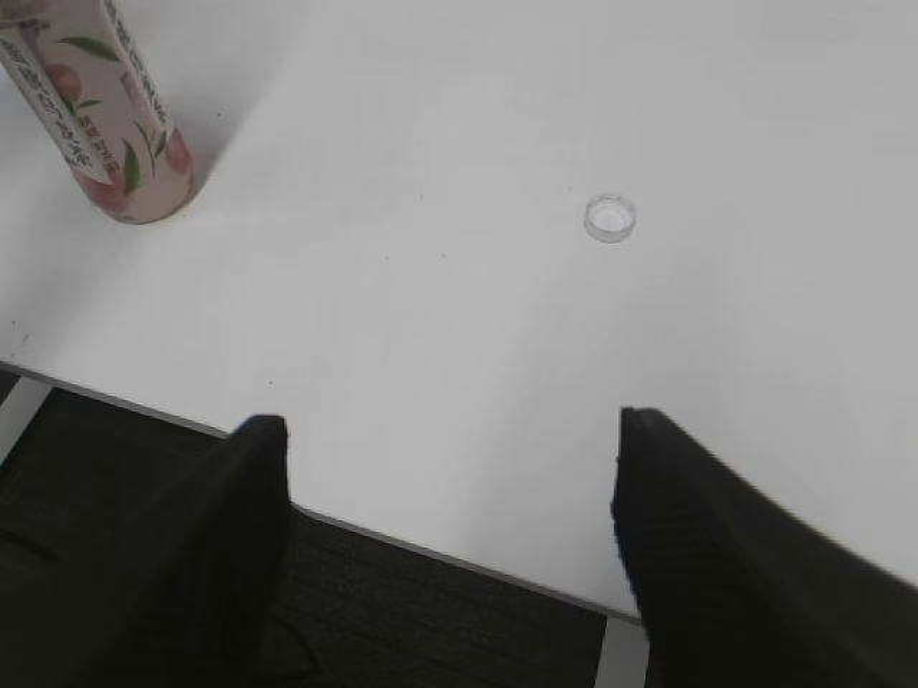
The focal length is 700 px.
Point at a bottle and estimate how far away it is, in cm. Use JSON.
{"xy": [114, 136], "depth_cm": 37.3}
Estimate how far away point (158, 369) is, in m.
0.380
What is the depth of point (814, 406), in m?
0.371
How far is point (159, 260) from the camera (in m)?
0.417
